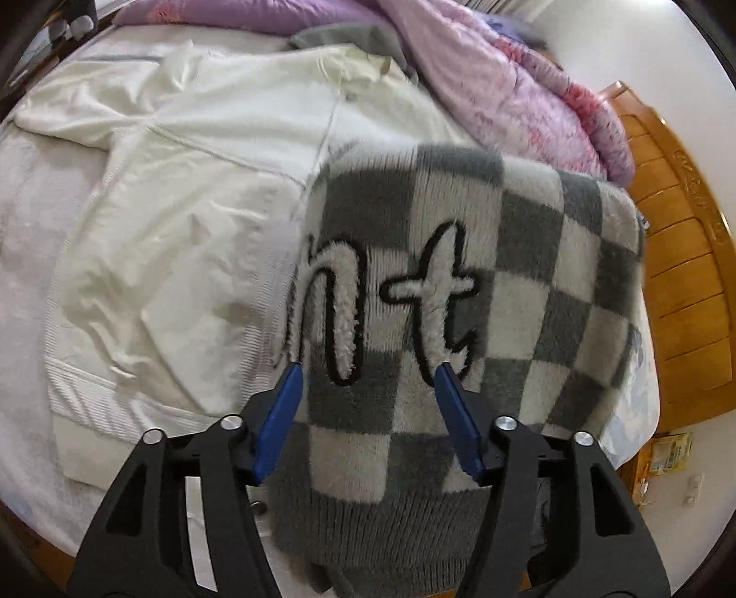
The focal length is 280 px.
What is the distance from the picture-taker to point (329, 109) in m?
0.287

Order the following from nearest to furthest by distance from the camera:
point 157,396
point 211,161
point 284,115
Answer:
point 157,396, point 211,161, point 284,115

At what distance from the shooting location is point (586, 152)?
0.502 m

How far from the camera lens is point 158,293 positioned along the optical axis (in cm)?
14.9

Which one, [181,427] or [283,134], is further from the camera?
[283,134]

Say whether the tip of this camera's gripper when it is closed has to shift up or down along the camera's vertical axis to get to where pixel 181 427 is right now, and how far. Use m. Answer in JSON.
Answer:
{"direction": "down", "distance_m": 0.051}

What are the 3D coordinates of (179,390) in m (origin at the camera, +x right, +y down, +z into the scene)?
(-0.121, 0.060, 0.141)

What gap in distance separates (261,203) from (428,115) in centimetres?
32.0

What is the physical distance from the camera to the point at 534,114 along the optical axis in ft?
1.478

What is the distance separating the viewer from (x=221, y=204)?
18.9 centimetres

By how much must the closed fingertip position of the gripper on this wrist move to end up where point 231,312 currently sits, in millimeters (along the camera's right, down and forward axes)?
(-93, -24, 42)

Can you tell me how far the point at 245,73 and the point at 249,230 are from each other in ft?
0.846

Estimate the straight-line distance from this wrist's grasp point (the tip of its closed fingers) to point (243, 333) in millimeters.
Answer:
96

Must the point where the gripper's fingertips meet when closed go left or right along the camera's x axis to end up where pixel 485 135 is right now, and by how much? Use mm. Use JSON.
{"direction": "right", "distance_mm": 226}

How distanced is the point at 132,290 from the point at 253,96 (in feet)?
0.824

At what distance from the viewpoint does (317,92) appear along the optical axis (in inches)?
11.53

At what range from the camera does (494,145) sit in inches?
18.03

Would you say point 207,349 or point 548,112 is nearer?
point 207,349

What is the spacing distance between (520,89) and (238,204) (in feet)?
2.204

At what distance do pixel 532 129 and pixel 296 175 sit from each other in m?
0.535

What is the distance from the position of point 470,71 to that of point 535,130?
187mm

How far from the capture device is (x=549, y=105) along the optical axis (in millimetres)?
472

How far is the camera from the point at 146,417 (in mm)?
126

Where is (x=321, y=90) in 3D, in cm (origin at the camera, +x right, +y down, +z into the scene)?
(-6.5, -27.5, 29.7)

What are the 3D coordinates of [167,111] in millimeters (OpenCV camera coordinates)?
(-211, -193, 186)

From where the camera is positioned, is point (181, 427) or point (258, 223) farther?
point (258, 223)

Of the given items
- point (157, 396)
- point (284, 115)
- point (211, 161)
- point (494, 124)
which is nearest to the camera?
point (157, 396)
